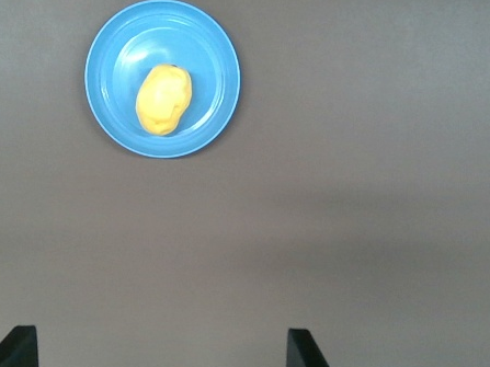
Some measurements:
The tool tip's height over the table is 43 cm.
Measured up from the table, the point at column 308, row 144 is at 0 cm.
